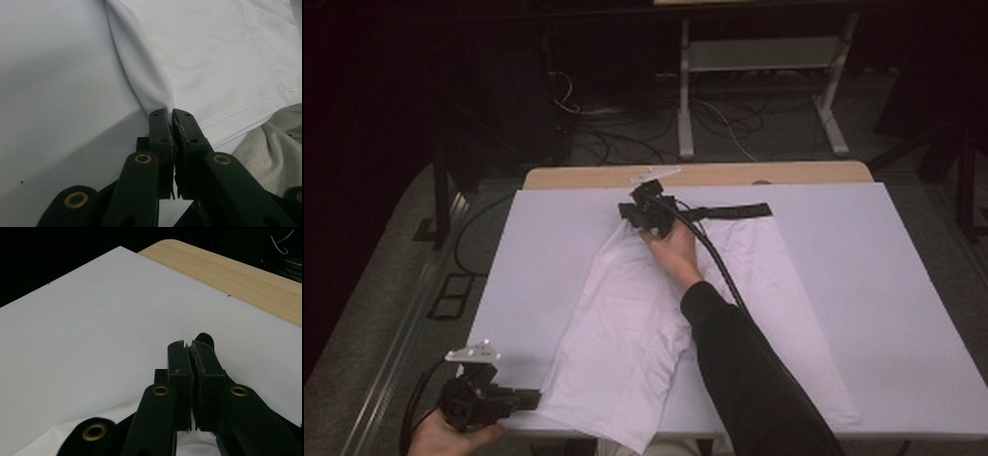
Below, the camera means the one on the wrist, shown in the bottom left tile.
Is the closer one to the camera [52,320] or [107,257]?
[52,320]

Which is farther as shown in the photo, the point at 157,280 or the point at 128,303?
the point at 157,280

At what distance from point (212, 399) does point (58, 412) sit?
0.13 metres

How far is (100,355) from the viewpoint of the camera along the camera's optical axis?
0.19 meters

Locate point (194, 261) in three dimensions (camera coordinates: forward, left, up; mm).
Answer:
(310, -68, 124)

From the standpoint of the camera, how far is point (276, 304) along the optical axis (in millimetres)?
226

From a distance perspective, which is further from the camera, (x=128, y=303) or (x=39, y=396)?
(x=128, y=303)

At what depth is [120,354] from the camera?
18.8 cm

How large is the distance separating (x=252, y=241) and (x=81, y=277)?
104.8 cm

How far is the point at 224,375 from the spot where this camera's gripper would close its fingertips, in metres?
0.04

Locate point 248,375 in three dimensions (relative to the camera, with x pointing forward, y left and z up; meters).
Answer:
(0.153, -0.075, -0.026)

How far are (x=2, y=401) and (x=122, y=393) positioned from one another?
0.10m

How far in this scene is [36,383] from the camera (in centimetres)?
18.3

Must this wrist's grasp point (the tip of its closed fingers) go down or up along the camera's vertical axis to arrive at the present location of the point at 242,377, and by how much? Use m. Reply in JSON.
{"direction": "down", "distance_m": 0.020}

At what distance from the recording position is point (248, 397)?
2.58 inches

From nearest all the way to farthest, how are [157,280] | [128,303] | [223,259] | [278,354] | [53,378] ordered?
[278,354] → [53,378] → [128,303] → [157,280] → [223,259]

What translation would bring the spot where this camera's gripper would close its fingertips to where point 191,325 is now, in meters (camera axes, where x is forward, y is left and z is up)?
(0.086, -0.023, 0.023)

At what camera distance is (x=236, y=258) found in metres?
1.11

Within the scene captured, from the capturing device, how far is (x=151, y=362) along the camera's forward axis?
176mm

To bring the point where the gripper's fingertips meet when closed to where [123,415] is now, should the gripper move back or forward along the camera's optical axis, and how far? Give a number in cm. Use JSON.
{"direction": "forward", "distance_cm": 3.6}

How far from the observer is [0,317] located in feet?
0.84

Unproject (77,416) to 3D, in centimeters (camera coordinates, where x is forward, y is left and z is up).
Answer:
(15.6, 5.4, -5.5)

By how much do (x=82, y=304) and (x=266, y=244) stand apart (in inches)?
47.21

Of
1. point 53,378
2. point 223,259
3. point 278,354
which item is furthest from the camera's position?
point 223,259

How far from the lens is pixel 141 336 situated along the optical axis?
0.20 meters

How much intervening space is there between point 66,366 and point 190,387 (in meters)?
0.14

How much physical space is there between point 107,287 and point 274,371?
0.21m
